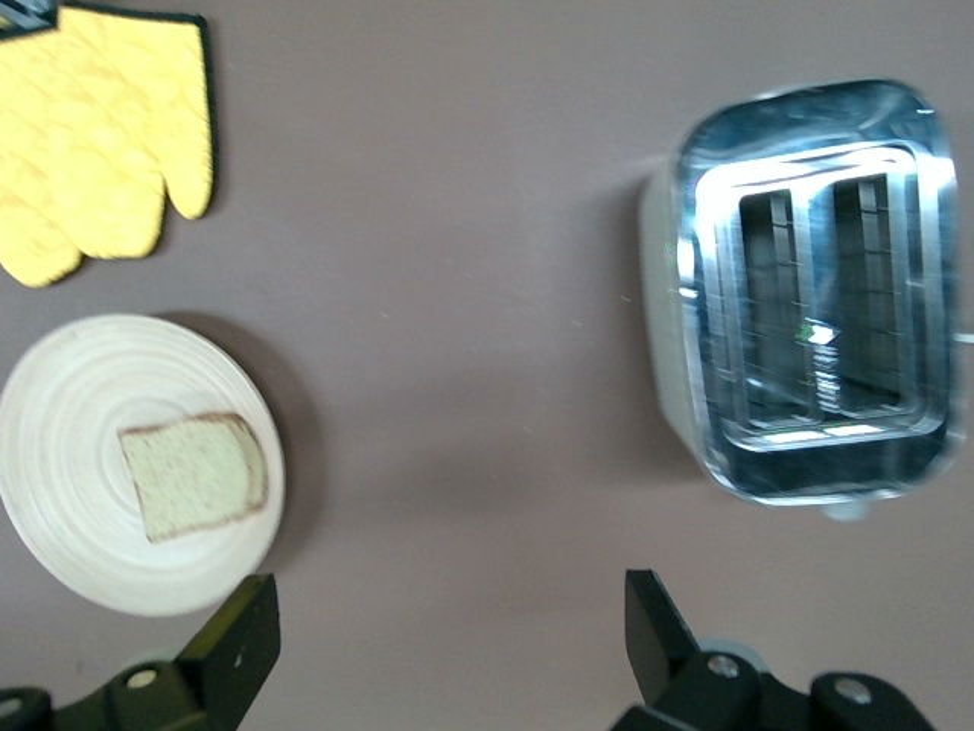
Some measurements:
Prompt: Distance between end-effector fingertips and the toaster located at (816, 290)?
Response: approx. 29.1 centimetres

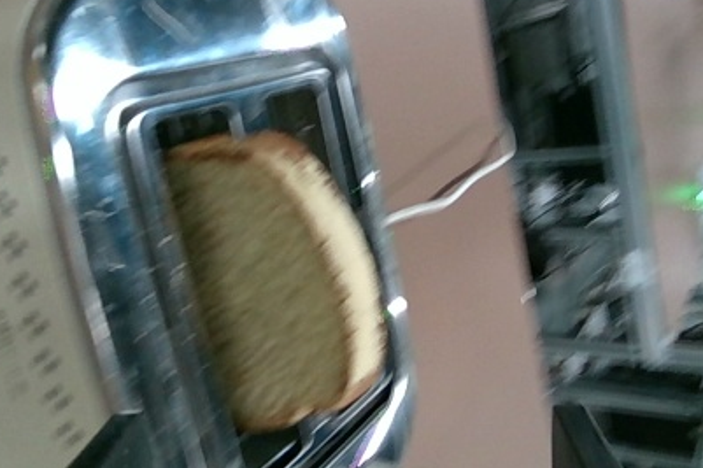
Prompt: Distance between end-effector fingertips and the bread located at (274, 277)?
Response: approx. 7.7 centimetres

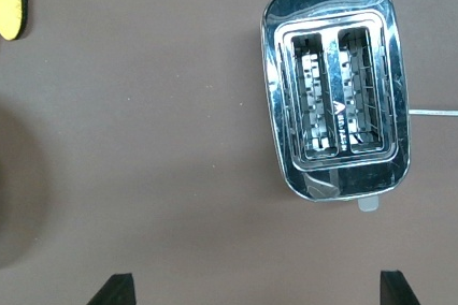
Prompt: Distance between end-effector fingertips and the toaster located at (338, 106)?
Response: approx. 32.9 centimetres

